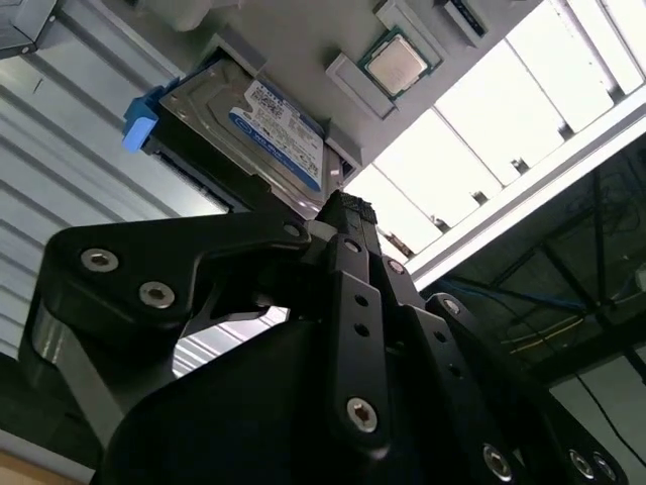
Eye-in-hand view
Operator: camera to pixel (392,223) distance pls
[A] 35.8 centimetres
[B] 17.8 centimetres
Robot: [A] 35.8 centimetres
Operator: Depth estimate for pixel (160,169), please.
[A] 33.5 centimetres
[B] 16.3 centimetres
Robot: [A] 33.5 centimetres
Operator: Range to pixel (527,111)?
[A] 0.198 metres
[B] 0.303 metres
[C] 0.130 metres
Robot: [B] 0.303 metres
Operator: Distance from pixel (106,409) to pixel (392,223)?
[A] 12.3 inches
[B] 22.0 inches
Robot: [A] 12.3 inches
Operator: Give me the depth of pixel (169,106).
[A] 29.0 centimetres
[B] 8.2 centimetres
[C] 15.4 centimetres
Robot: [C] 15.4 centimetres
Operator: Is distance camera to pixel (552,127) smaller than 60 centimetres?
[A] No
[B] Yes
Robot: [B] Yes
